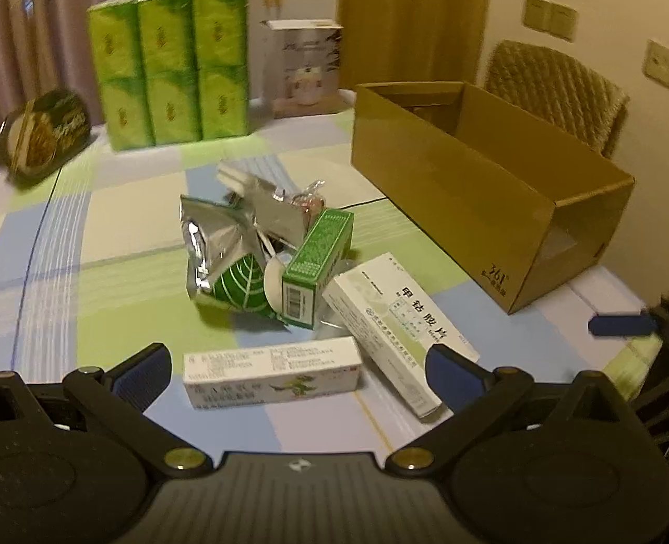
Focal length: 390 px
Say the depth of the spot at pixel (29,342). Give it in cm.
28.6cm
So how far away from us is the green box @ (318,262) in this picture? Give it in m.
0.325m
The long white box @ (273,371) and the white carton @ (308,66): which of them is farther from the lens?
the white carton
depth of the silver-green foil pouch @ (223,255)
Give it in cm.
33.8cm
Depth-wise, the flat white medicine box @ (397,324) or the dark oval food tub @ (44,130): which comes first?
the flat white medicine box
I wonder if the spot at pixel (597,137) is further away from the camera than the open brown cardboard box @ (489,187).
yes
